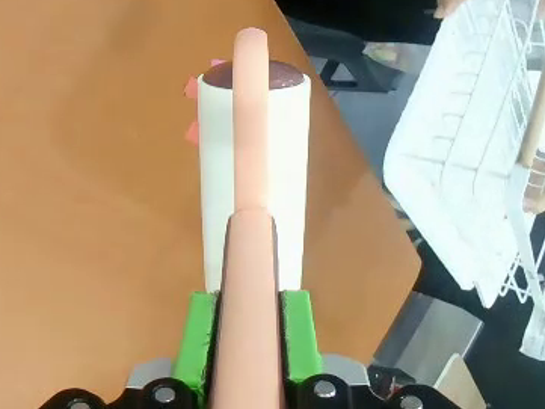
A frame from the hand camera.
the lint roller seen at (251, 163) depth from viewpoint:
16.6cm
pixel (61, 26) distance from lens:
42.0cm
further back: pixel (517, 384) or pixel (124, 118):
Pixel (517, 384)
closer: pixel (405, 278) or pixel (328, 177):
Pixel (328, 177)
depth reading for pixel (70, 23):
42.5cm
lens-to-pixel (492, 362) distance:
429.0cm
est. distance pixel (405, 278) to the lint roller seen at (251, 163):
98.8cm
